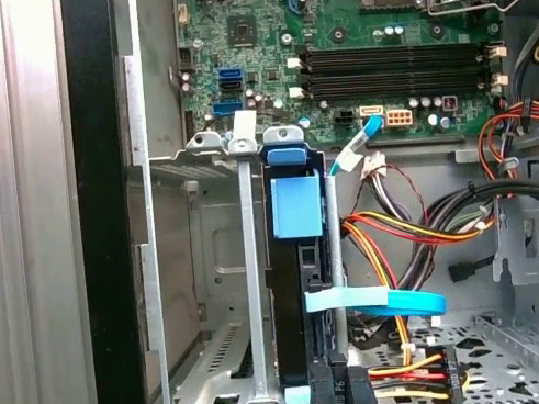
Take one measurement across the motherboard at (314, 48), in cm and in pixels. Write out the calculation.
Actual size ≈ 23.5 cm
Edges: (179, 48), (503, 48)
Size in the image = 503 − 179 = 324 px
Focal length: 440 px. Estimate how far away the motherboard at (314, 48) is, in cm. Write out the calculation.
Depth = focal length × actual size ÷ size in the image = 440 × 23.5 ÷ 324 = 31.9 cm
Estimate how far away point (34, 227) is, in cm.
34.2
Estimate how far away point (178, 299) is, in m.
0.28
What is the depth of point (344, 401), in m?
0.14
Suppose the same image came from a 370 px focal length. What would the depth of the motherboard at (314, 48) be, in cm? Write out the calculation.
Depth = focal length × actual size ÷ size in the image = 370 × 23.5 ÷ 324 = 26.8 cm
